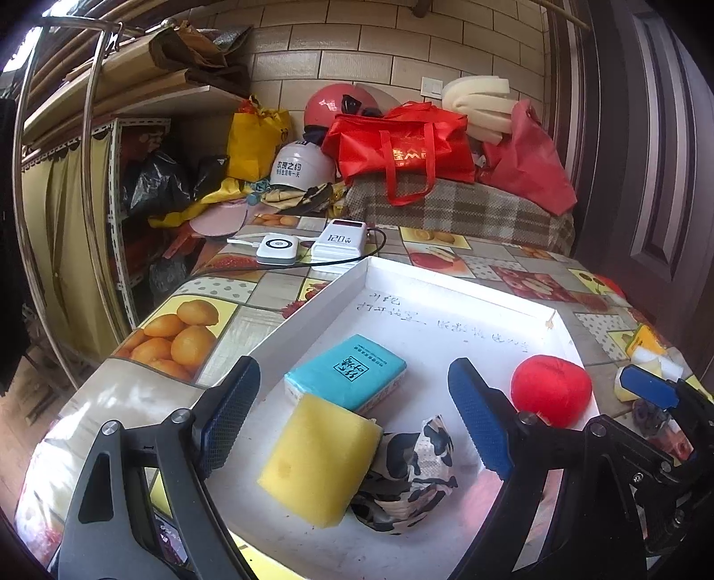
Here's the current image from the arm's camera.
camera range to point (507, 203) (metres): 0.667
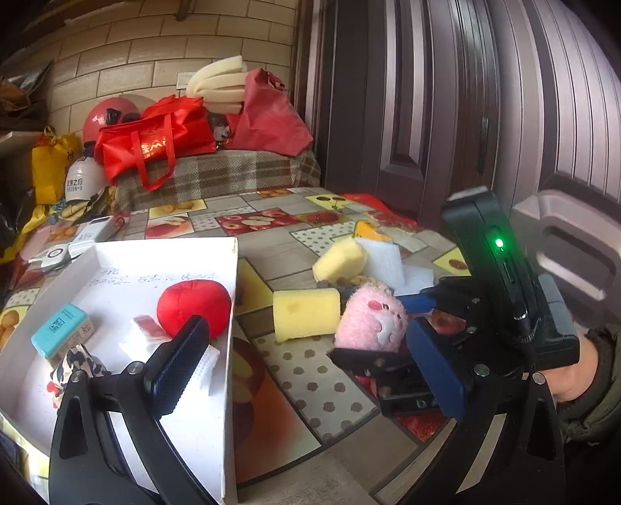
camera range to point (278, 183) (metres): 0.809
